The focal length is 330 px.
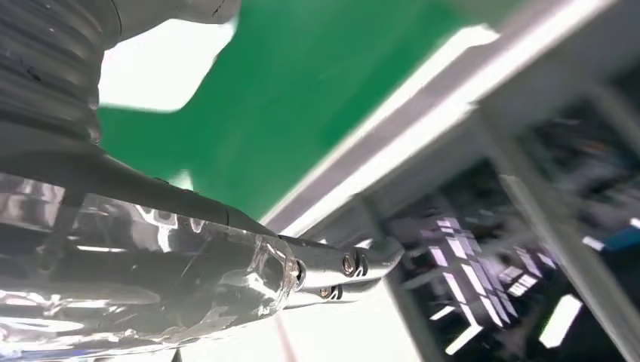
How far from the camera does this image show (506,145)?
2352mm

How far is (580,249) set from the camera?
6.689 ft

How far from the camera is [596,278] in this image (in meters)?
1.978

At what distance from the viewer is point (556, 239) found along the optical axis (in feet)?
6.864

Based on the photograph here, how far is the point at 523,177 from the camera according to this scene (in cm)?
225.6
